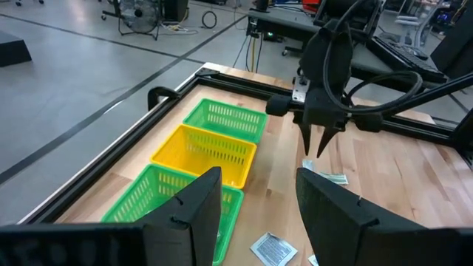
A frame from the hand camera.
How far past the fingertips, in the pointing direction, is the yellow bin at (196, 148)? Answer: 34.4 cm
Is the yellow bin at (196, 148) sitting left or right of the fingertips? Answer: left
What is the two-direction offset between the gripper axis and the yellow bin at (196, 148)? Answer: left: 9.6 cm, down: 13.4 cm
